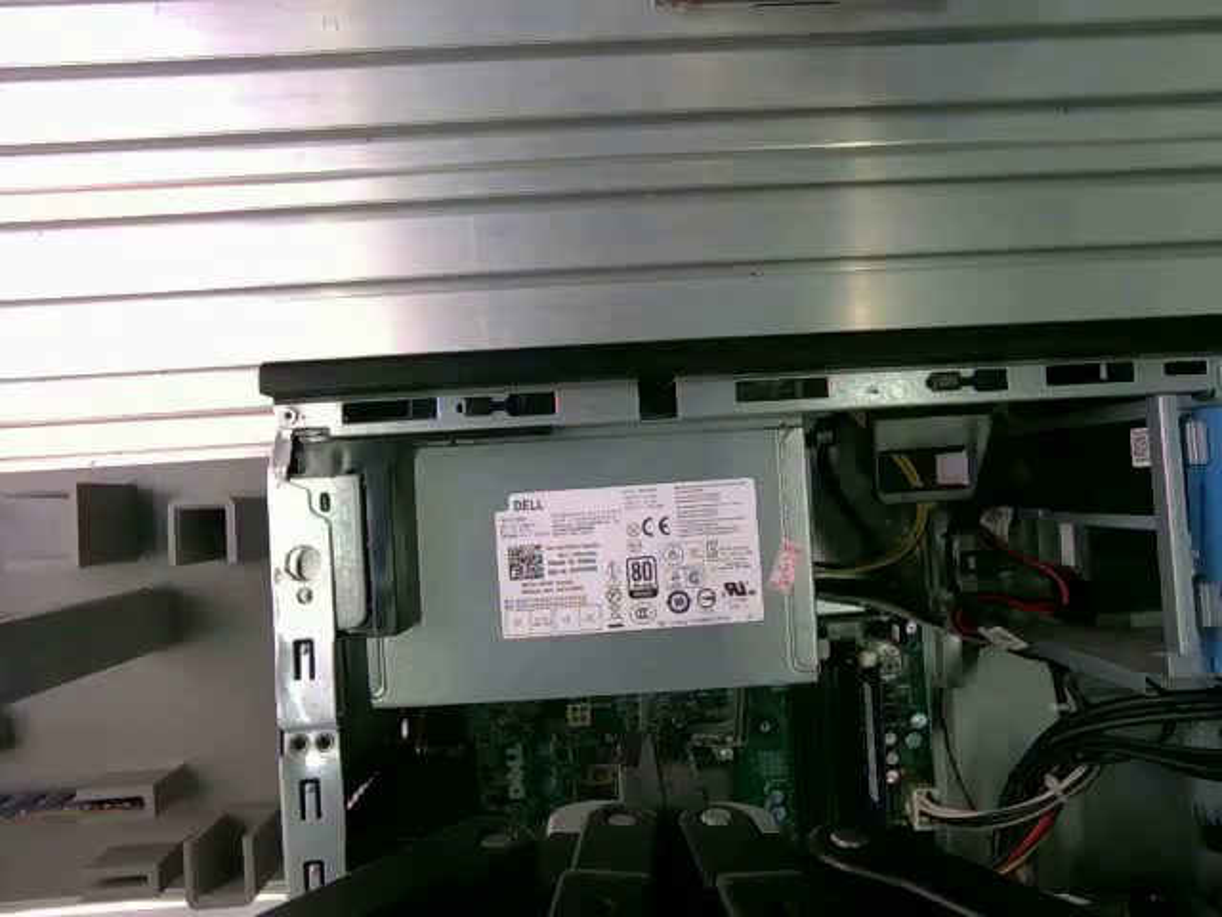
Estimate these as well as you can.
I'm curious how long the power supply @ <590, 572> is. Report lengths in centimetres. ~11.4 centimetres.
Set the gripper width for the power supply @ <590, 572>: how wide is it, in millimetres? ~77 millimetres.
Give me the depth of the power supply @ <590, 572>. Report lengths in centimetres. ~22.3 centimetres.
